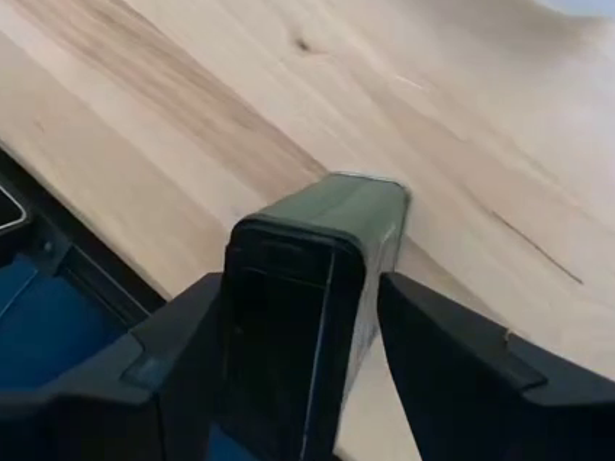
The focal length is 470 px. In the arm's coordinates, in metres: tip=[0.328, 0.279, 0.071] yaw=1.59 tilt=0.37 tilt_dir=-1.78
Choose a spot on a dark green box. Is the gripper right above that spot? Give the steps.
Dark green box: at (311, 299)
Spot straight below the gripper: (311, 292)
Error right in the picture ≈ 0.002 m
Error up in the picture ≈ 0.002 m
Picture right, in the arm's axes = (cos(yaw), sin(yaw)) = (cos(1.59), sin(1.59)) = (-0.019, 1.000)
Picture up, in the arm's axes = (-sin(yaw), cos(yaw)) = (-1.000, -0.019)
Move = error right · picture right + error up · picture up = 0.002 · (-0.019, 1.000) + 0.002 · (-1.000, -0.019) = (-0.002, 0.002) m
New position = tip + move = (0.328, 0.279) + (-0.002, 0.002) = (0.326, 0.281) m
Length of the move = √((-0.002)² + 0.002²) = 0.003 m
Lined up (within 0.02 m)? 0.003 < 0.02, so yes
